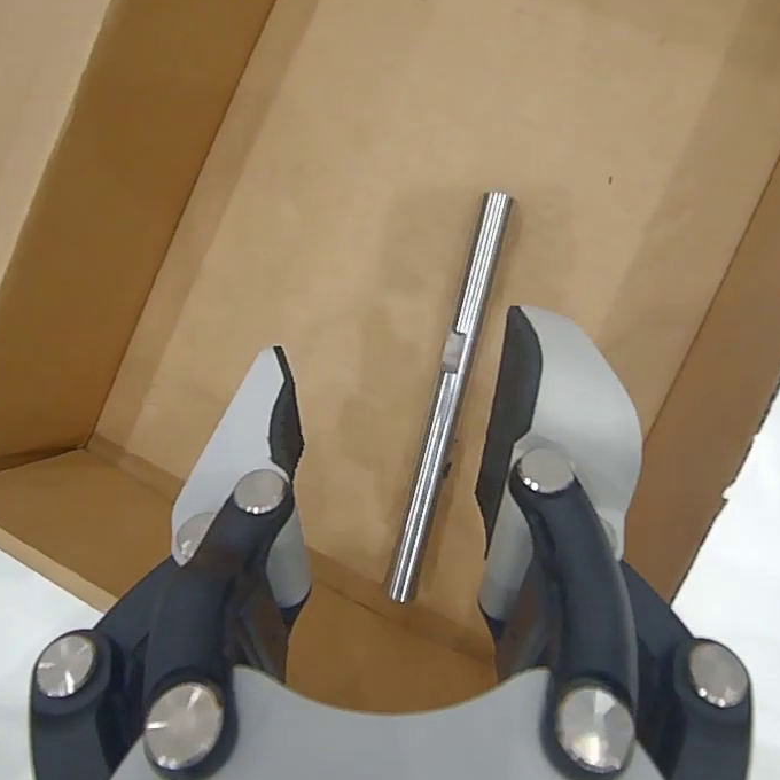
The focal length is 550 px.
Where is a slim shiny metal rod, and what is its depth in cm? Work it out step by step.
Pixel: (454, 382)
Endpoints: (399, 602), (498, 192)
Size in the image = sqrt((498 - 399)^2 + (602 - 192)^2) = 422 px
True size ≈ 15.1 cm
Distance = focal length * true size / size in the image = 550 * 15.1 / 422 = 19.7 cm
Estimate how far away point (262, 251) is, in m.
0.23
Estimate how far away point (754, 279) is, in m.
0.17
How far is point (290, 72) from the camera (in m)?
0.23
